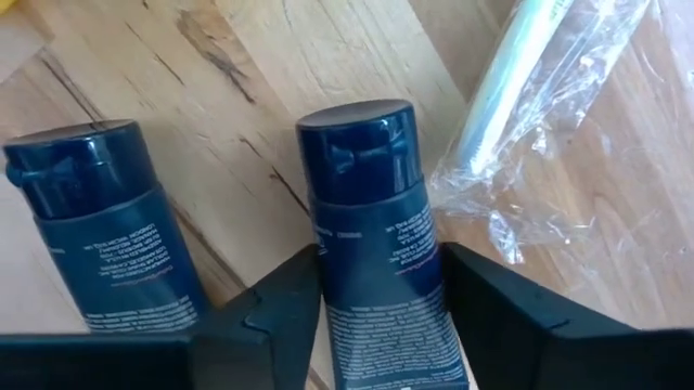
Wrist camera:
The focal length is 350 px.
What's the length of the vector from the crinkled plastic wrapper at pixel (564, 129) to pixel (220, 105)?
9.9 cm.
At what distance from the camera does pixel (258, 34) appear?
9.6 cm.
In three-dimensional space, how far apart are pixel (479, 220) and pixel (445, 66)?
4.7 cm.
